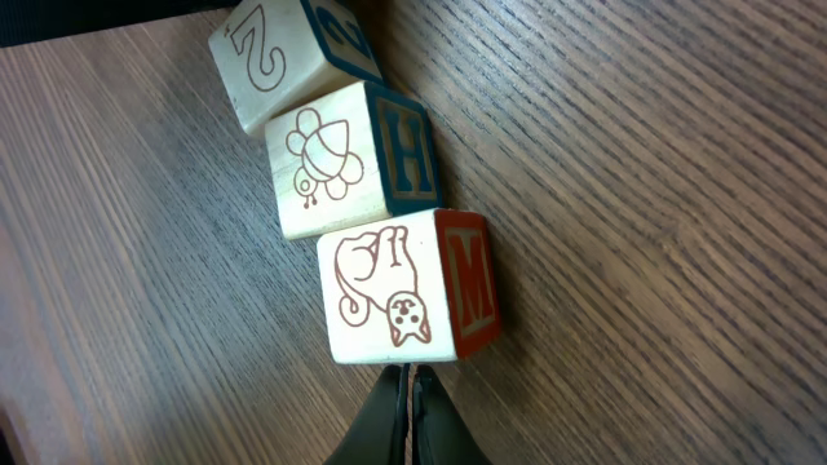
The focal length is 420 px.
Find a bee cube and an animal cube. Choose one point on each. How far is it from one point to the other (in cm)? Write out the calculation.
Bee cube: at (349, 144), depth ~ 9.0 cm
Animal cube: at (411, 310), depth ~ 8.2 cm
Gap in the image plane ~ 3.7 cm
Depth gap = 9.0 - 8.2 = 0.8 cm
Straight-line distance = sqrt(gap in the image plane**2 + depth gap**2) = sqrt(3.7**2 + 0.8**2) = 3.8 cm
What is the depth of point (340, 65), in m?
0.10
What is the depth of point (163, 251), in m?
0.17
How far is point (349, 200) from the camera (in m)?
0.09
